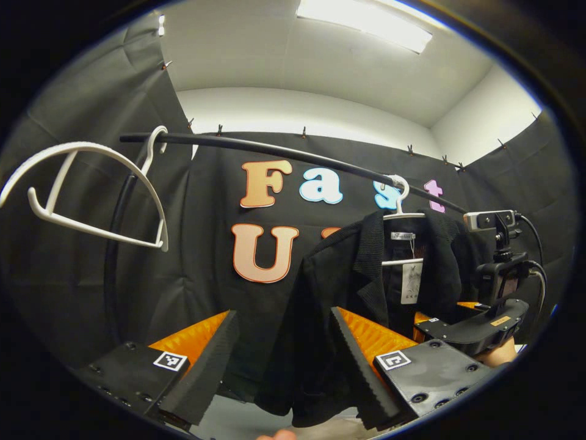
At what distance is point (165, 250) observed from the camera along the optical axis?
35.4 centimetres

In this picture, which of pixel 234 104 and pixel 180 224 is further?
pixel 234 104

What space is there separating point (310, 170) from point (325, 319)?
0.943 metres

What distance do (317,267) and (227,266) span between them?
702 mm

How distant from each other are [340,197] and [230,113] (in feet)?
4.849

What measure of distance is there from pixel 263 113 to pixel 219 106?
49.8 centimetres

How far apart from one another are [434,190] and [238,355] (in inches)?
60.16

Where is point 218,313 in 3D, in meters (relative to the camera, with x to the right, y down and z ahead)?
(-0.379, 0.546, 0.850)

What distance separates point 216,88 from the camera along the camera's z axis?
1.664 meters

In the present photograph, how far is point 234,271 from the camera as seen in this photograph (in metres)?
0.910

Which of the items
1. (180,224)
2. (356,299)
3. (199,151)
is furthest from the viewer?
(199,151)

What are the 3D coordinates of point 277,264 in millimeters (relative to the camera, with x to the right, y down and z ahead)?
(-72, 236, 893)

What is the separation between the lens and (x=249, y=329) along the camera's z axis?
794 mm

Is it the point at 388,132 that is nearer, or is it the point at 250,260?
the point at 250,260

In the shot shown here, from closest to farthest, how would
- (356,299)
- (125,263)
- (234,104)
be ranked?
(356,299), (125,263), (234,104)

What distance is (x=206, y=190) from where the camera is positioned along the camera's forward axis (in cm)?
102.5

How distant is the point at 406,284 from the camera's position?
0.996 feet

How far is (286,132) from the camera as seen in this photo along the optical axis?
1.248 meters

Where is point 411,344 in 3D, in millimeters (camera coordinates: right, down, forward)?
(68, 79, 73)

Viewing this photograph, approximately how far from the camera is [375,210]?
38.81 inches

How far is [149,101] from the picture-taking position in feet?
1.556

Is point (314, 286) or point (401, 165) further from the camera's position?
point (401, 165)

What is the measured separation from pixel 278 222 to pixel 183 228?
50.1 cm
